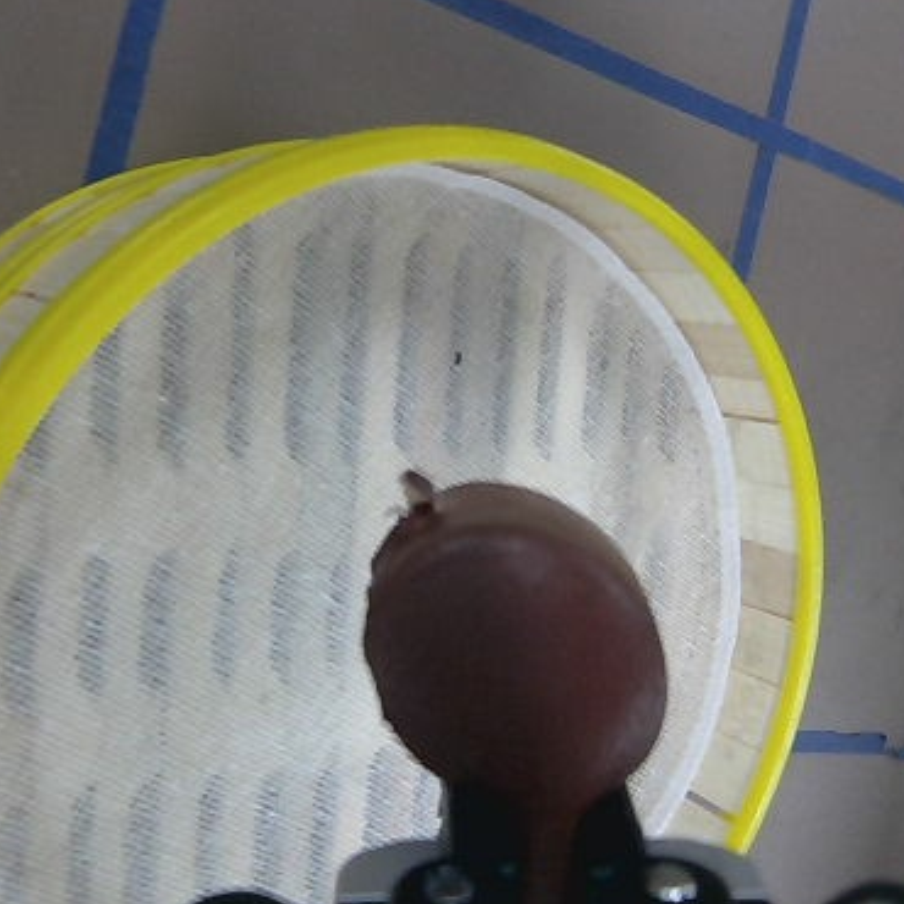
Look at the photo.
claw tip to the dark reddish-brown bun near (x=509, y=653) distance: 4.4 cm.
